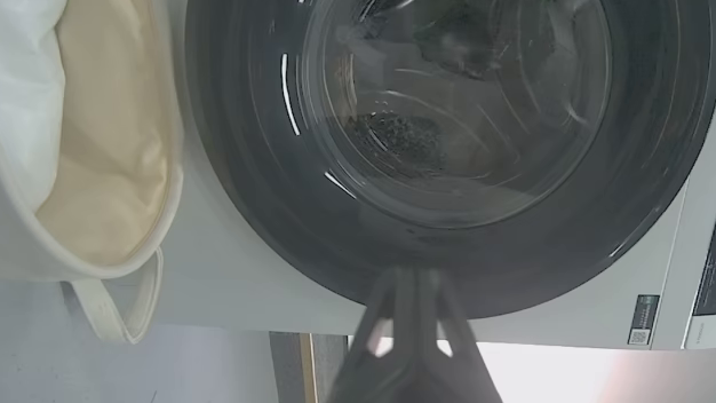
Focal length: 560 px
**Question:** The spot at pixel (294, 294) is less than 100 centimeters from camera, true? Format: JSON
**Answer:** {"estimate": true}

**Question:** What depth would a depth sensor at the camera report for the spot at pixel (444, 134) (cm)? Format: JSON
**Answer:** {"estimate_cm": 59.0}

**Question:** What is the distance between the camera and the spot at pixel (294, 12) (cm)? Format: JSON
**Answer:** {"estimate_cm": 55.4}

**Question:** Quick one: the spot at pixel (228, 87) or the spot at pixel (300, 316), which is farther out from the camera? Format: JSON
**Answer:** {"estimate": "spot at pixel (300, 316)"}

